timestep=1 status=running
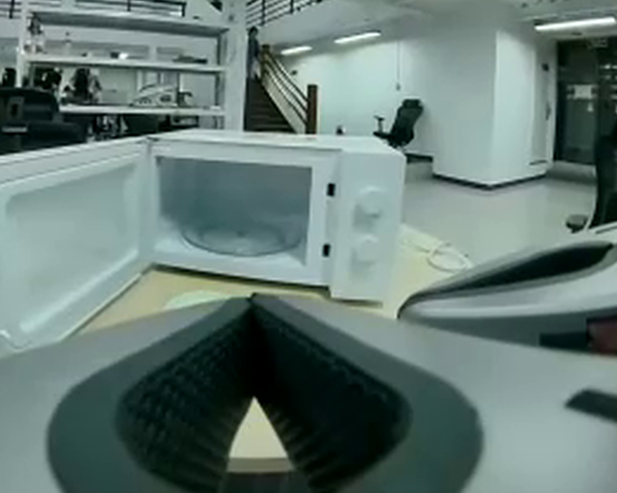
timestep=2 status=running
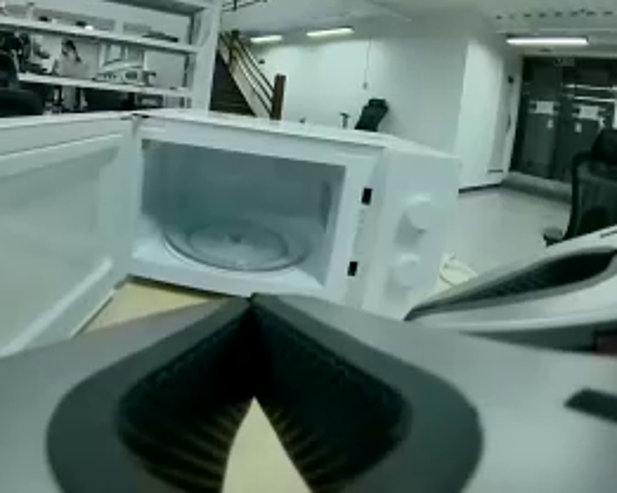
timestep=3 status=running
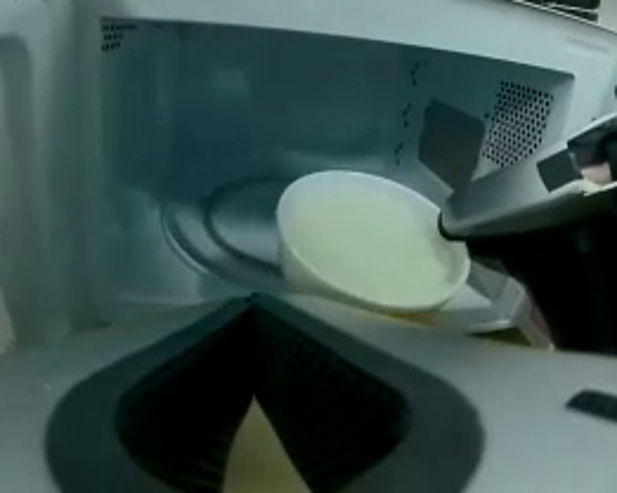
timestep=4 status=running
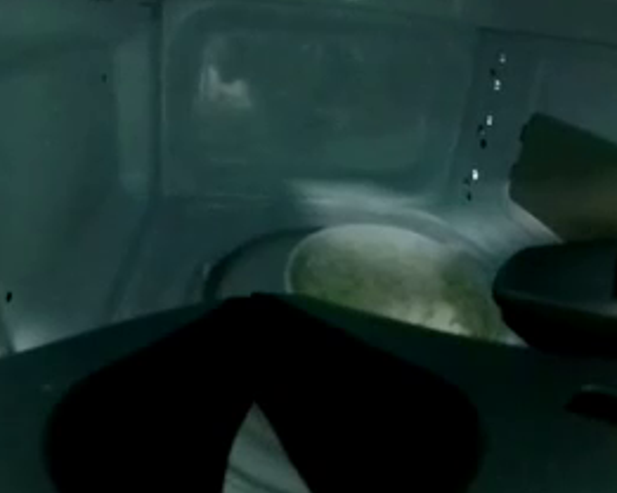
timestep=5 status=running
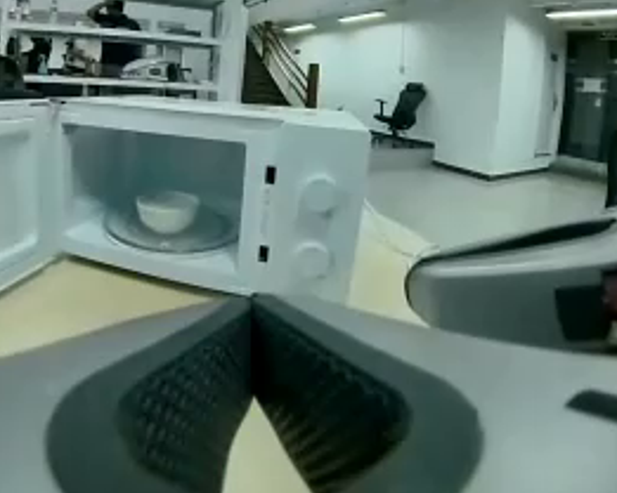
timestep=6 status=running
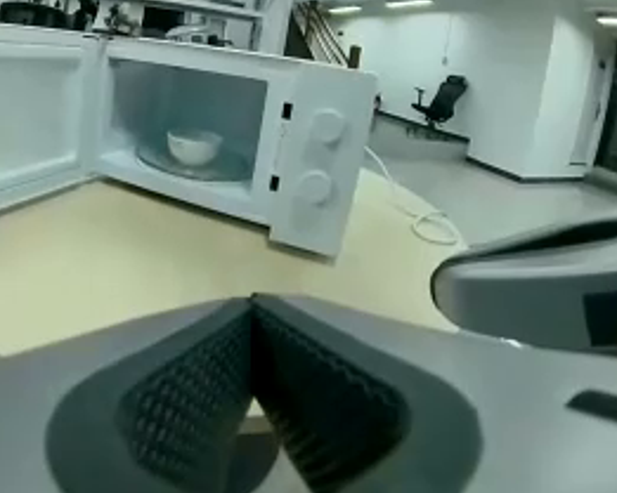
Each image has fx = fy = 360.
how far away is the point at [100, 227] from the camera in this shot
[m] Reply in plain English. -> 0.44 m from the camera.
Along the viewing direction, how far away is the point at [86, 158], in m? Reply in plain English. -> Its depth is about 0.51 m.
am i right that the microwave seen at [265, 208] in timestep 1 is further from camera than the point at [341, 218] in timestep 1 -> yes
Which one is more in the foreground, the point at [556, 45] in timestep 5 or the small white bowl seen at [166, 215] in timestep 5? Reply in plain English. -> The small white bowl seen at [166, 215] in timestep 5, by the look of it.
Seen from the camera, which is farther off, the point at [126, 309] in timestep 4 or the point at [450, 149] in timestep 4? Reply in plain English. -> The point at [450, 149] in timestep 4.
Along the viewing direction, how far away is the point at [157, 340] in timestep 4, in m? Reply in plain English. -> Roughly 0.08 m from the viewpoint.
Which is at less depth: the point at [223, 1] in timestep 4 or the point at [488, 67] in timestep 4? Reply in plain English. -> Going with the point at [223, 1] in timestep 4.
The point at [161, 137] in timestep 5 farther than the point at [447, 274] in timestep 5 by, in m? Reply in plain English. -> 0.52 m farther.
